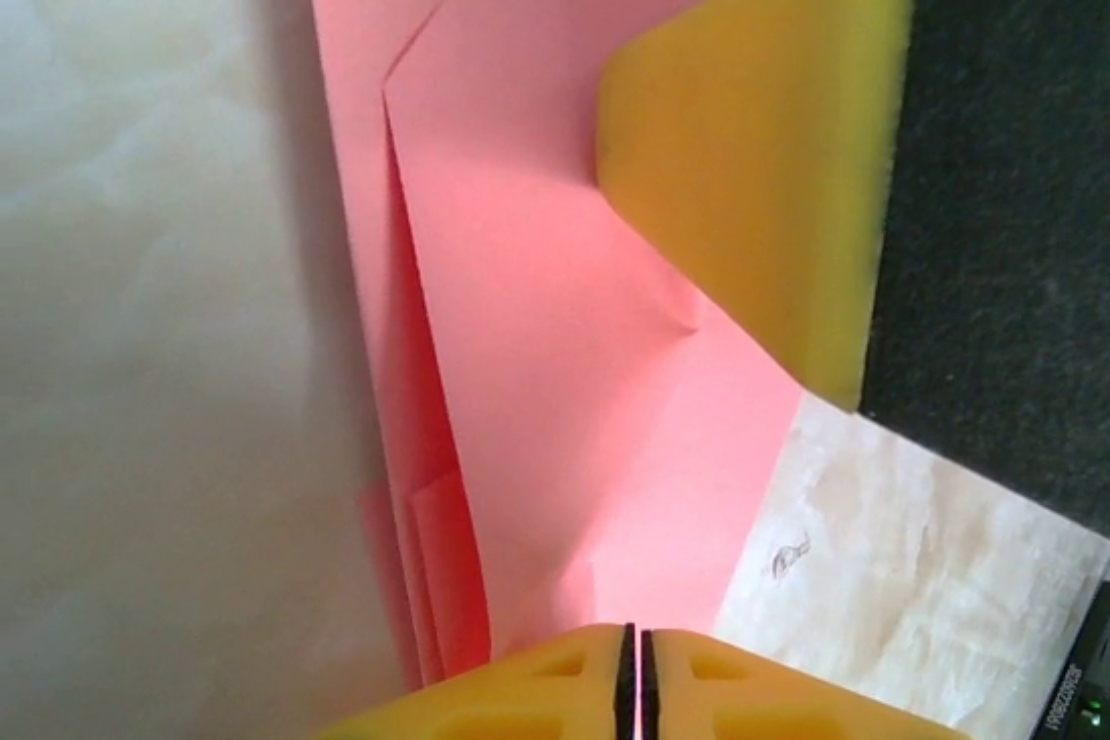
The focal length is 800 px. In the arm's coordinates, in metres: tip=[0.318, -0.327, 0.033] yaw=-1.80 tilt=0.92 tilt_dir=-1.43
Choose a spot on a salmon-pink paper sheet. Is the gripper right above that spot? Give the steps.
Salmon-pink paper sheet: at (587, 423)
Spot straight below the gripper: (548, 625)
Error right in the picture ≈ 0.005 m
Error up in the picture ≈ 0.026 m
Picture right, in the arm's axes = (cos(yaw), sin(yaw)) = (cos(-1.80), sin(-1.80)) = (-0.227, -0.974)
Picture up, in the arm's axes = (-sin(yaw), cos(yaw)) = (0.974, -0.227)
Move = error right * picture right + error up * picture up = 0.005 * (-0.227, -0.974) + 0.026 * (0.974, -0.227) = (0.024, -0.011) m
Goal = tip + move = (0.318, -0.327) + (0.024, -0.011) = (0.342, -0.338) m
Length of the move = sqrt(0.024^2 + (-0.011)^2) = 0.026 m
Lined up (within 0.02 m)? 0.026 >= 0.02, so no
